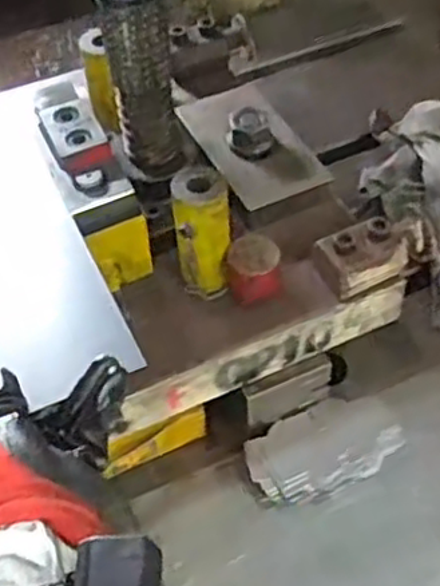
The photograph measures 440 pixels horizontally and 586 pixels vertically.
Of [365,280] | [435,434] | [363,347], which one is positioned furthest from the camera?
[363,347]

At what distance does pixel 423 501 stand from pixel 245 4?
752 millimetres

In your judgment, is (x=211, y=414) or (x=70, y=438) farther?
(x=211, y=414)

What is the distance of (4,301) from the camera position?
529 mm

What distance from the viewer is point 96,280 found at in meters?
0.532

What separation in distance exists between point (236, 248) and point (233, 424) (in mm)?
179

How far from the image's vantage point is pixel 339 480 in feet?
2.075

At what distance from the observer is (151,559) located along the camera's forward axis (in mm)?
345

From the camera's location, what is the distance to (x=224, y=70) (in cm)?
81.9

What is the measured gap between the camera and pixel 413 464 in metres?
0.660

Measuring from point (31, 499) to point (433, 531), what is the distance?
375mm

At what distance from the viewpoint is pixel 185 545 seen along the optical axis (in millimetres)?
624

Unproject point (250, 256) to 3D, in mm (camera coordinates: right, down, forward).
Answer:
(23, -27, 596)

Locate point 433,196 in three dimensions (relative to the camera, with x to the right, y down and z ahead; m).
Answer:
(0.221, -0.100, 0.827)

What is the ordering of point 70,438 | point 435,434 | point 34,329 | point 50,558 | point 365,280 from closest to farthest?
point 50,558 → point 70,438 → point 34,329 → point 365,280 → point 435,434

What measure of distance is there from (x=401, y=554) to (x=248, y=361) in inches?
7.59

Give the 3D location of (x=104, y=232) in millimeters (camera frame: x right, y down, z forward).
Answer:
(-87, -46, 611)

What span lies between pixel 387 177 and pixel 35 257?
445 millimetres

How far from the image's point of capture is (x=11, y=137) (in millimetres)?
625

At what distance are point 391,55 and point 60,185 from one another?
2.279ft

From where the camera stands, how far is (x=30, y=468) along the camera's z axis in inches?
15.41

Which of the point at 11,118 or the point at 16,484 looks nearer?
the point at 16,484

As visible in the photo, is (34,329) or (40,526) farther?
(34,329)
